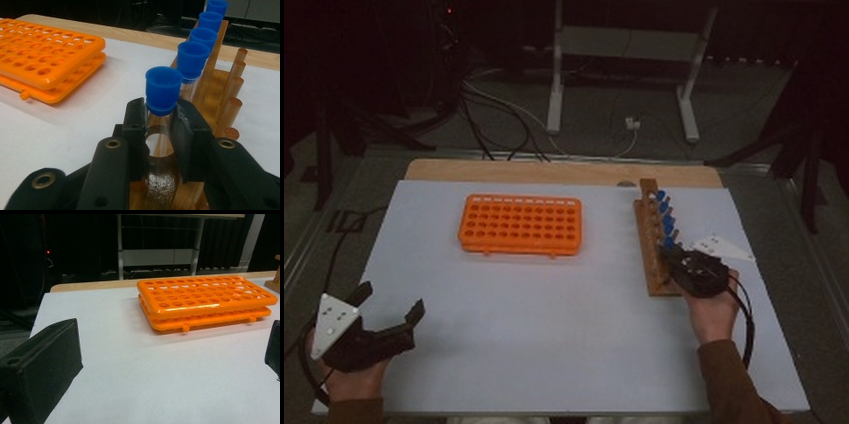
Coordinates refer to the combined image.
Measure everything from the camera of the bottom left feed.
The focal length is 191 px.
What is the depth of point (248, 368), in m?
0.262
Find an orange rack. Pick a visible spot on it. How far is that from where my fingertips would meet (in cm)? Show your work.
Where the fingertips would meet: at (171, 331), depth ~ 11.4 cm
Orange rack: at (204, 300), depth ~ 32.5 cm
Forward = object depth - fingertip depth = 32.5 - 11.4 = 21.1 cm
Right of the fingertips ~ 7.5 cm
Down from the fingertips ~ -4.0 cm
Distance = sqrt(forward**2 + right**2 + down**2) = sqrt(21.1**2 + 7.5**2 + (-4.0)**2) = 22.7 cm
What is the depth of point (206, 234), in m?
2.288
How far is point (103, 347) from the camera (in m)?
0.281
